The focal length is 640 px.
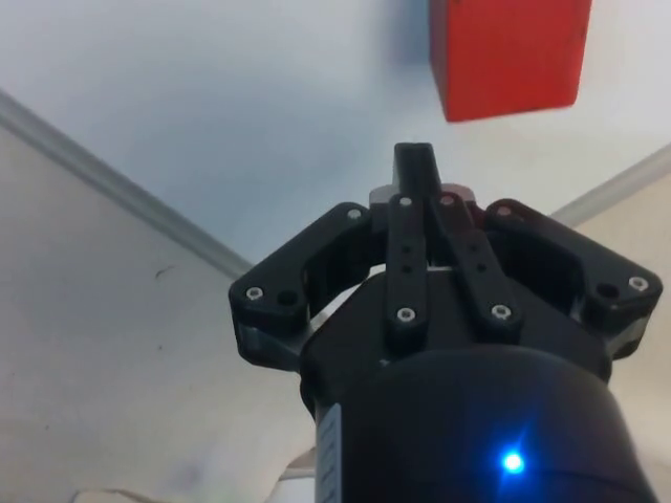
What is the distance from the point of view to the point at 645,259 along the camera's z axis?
39.3 centimetres

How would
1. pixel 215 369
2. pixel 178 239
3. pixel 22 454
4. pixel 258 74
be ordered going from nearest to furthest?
pixel 258 74 < pixel 178 239 < pixel 215 369 < pixel 22 454

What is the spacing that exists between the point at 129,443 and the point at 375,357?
47.5cm

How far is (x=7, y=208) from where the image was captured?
0.355 meters

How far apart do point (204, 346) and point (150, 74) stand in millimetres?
217

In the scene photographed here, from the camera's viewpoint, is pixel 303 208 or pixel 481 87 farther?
pixel 303 208

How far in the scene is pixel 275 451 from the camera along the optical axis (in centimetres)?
56.3

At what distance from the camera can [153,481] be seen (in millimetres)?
602

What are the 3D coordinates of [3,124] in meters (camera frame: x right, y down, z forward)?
(-0.163, -0.068, 0.314)

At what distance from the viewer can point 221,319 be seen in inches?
16.94

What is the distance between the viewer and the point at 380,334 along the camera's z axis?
0.138 m

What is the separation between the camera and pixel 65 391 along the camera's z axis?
49.0cm

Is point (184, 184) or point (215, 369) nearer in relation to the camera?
point (184, 184)

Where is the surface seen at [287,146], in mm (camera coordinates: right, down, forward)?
(-25, -59, 321)

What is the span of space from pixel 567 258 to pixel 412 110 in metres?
0.164

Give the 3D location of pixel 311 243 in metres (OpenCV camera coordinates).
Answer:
(-0.007, -0.005, 0.168)

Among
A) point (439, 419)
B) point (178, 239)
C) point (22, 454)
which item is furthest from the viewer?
point (22, 454)

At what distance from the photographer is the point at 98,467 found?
1.901ft

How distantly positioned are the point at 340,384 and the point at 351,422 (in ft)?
0.045

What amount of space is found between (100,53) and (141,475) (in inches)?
16.82

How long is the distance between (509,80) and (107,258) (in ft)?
0.876

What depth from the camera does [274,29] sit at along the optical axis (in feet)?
0.908

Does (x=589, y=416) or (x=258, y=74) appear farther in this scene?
(x=258, y=74)
